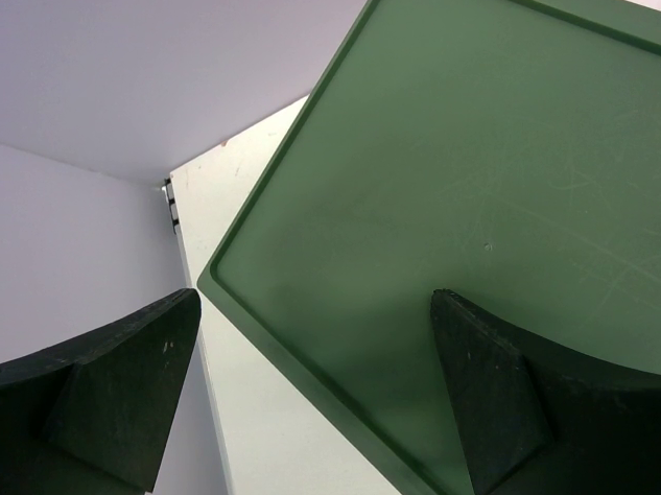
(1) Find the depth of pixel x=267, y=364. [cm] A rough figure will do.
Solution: 44
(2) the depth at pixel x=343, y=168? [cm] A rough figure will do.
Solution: 17
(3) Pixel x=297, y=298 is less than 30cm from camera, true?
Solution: yes
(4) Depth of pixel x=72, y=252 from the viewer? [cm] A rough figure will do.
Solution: 41
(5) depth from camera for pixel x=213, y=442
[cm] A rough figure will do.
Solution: 47
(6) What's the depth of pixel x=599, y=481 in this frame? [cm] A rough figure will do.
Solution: 6
